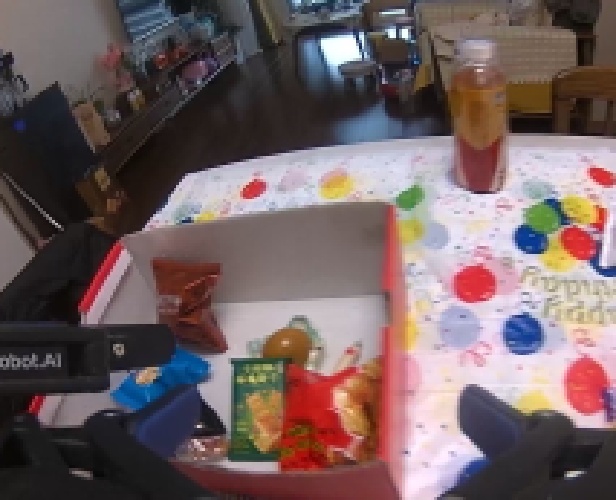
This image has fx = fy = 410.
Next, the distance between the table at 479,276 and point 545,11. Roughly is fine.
1.9 metres
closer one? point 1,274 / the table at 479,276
the table at 479,276
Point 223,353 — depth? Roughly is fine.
0.4 metres
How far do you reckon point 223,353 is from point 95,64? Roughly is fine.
3.1 metres
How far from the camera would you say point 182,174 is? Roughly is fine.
2.5 metres
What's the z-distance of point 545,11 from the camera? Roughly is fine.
1.5 metres
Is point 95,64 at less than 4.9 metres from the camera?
yep
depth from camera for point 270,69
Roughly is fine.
3.8 metres
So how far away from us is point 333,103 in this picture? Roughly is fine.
2.7 metres
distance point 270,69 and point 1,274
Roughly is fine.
3.0 metres
